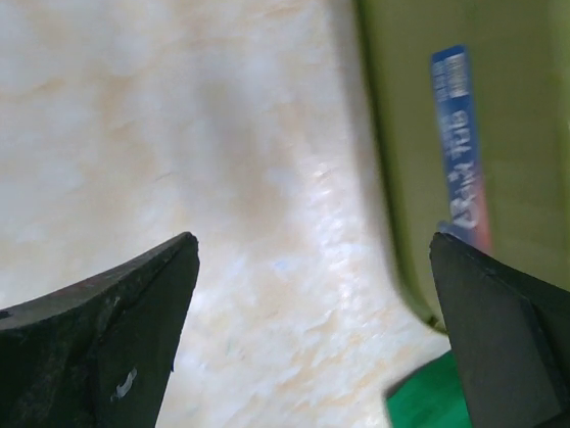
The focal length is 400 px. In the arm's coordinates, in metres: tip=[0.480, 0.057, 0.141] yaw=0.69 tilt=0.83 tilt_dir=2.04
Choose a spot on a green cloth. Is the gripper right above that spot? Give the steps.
Green cloth: pixel (427, 401)
Where the gripper would land: (278, 203)
Gap right in the picture: about 0.109 m
Gap up in the picture: about -0.149 m
Picture right, in the arm's axes = (cos(yaw), sin(yaw)) = (cos(0.69), sin(0.69)) = (0.771, 0.637)
Picture up, in the arm's axes = (-sin(yaw), cos(yaw)) = (-0.637, 0.771)
Move = gap right * picture right + gap up * picture up = 0.109 * (0.771, 0.637) + (-0.149) * (-0.637, 0.771) = (0.179, -0.045) m
Target = tip + move = (0.480, 0.057) + (0.179, -0.045) = (0.659, 0.012) m
Distance to move = sqrt(0.179^2 + (-0.045)^2) = 0.185 m
Lined up (within 0.02 m)? 0.185 >= 0.02, so no
